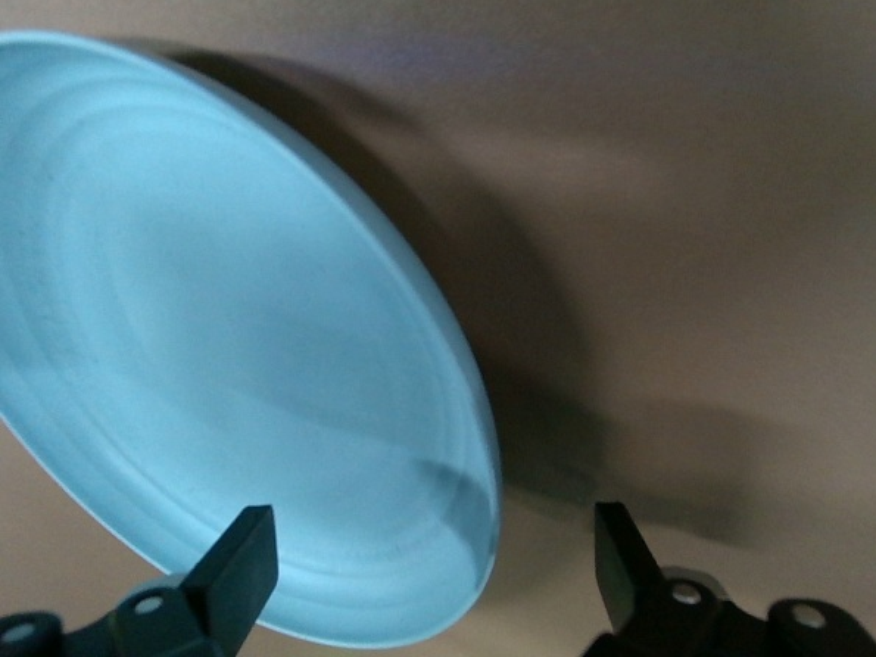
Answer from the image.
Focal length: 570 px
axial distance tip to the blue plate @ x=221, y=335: 0.026 metres.
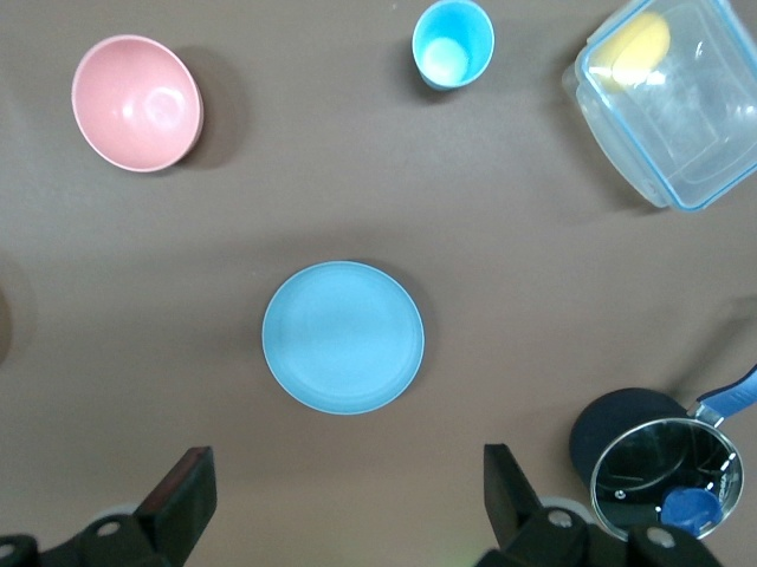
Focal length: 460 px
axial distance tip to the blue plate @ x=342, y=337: 0.424 metres.
